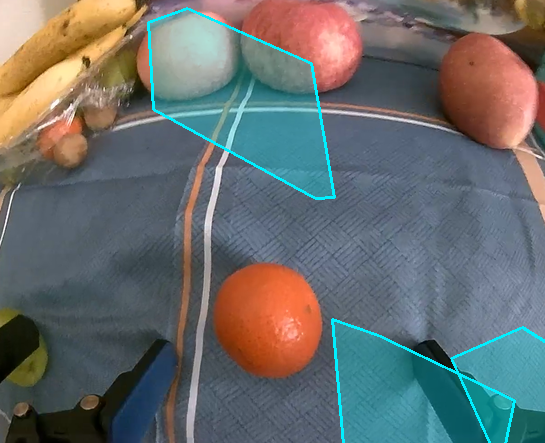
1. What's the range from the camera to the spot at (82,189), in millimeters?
152
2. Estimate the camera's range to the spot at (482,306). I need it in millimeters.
97
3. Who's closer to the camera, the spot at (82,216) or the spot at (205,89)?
spot at (82,216)
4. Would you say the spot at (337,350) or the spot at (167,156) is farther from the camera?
spot at (167,156)
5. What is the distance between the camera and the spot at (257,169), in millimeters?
139
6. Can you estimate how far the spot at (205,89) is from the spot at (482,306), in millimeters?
204
